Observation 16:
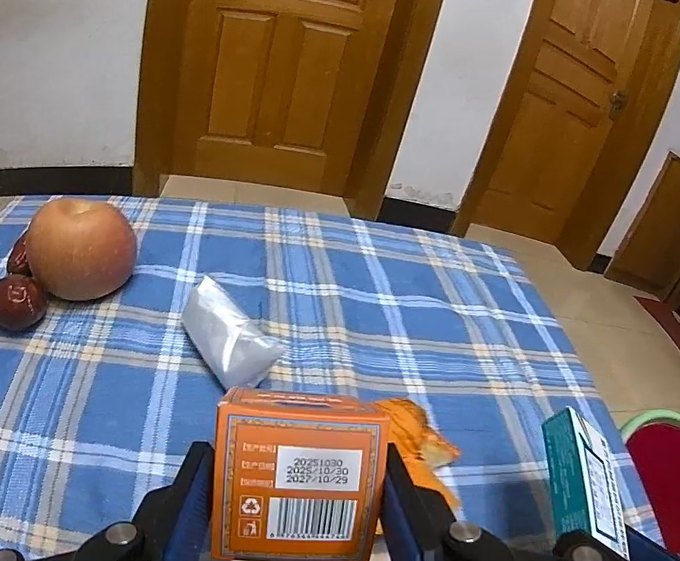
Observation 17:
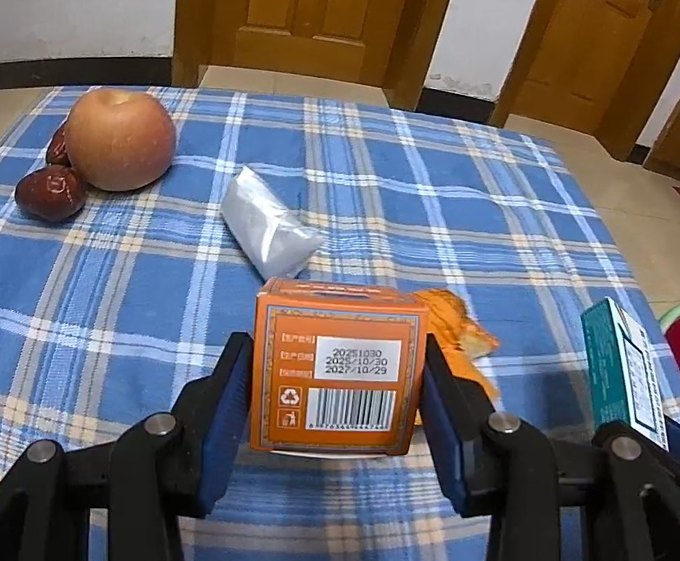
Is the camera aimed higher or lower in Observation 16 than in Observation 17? Higher
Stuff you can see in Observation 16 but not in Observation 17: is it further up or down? Up
